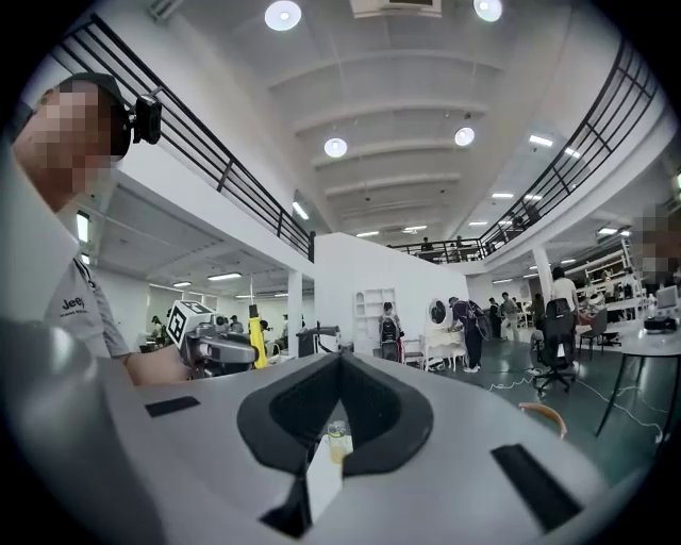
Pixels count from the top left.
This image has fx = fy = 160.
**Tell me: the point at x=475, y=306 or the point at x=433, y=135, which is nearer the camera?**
The point at x=475, y=306.

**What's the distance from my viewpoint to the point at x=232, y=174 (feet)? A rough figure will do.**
The camera is 6 feet from the point at x=232, y=174.

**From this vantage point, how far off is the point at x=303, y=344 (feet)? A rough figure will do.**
That's 8 feet.

